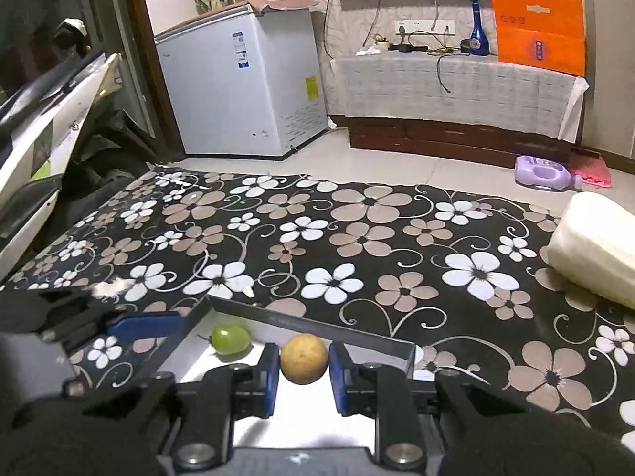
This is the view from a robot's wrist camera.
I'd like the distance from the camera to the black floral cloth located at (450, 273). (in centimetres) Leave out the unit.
31.4

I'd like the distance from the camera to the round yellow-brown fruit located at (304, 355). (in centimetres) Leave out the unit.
13.2

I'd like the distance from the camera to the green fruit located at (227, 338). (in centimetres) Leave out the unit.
26.8

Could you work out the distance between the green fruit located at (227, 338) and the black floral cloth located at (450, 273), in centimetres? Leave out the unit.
20.9

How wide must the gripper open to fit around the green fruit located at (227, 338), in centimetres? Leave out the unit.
3.2

